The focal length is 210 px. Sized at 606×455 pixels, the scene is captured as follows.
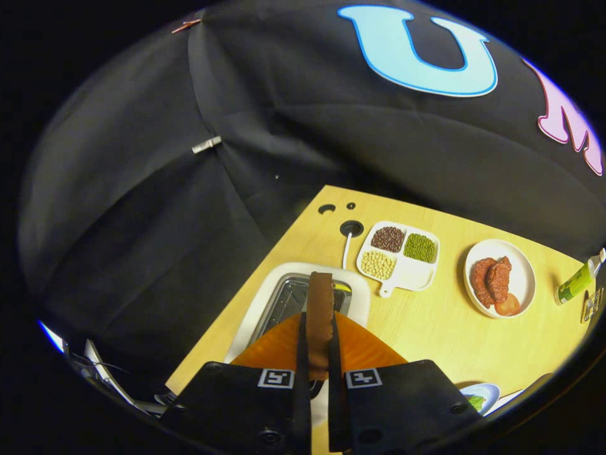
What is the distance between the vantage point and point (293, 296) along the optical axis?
0.720 feet

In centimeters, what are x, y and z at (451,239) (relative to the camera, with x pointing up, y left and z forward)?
(-2.5, -31.6, 35.9)

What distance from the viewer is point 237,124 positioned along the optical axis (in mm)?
537

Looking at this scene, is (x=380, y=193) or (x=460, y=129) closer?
(x=460, y=129)

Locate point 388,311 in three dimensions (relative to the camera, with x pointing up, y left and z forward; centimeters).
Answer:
(-15.5, -13.6, 28.7)

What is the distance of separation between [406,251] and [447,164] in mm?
252

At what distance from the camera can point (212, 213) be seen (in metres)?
0.667

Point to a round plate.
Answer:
(521,272)

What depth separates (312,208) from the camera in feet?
1.722

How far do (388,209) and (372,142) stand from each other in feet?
0.622

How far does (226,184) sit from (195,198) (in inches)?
4.98

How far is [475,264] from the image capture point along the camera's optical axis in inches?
11.43

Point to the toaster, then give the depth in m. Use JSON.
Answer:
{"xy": [290, 297], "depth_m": 0.215}

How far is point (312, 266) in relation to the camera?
22.0 cm

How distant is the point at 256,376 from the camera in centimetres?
6.1

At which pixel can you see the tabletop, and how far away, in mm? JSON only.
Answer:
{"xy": [435, 328], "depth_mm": 240}

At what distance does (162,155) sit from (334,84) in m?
0.494

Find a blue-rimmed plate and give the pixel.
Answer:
(489,390)

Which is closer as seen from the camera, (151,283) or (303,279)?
(303,279)

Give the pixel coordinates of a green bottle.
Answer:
(577, 281)

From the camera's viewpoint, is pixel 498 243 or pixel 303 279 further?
pixel 498 243

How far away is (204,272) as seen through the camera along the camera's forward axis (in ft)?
2.242

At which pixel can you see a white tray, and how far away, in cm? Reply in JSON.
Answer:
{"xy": [416, 278], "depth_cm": 30.9}
